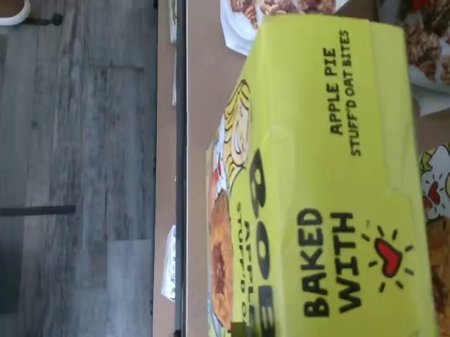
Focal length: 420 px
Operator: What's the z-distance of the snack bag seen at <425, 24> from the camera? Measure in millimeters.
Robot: 278 mm.
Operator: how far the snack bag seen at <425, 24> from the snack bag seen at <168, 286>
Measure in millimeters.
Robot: 586 mm.
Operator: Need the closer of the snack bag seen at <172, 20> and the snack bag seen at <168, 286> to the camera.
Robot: The snack bag seen at <168, 286>.
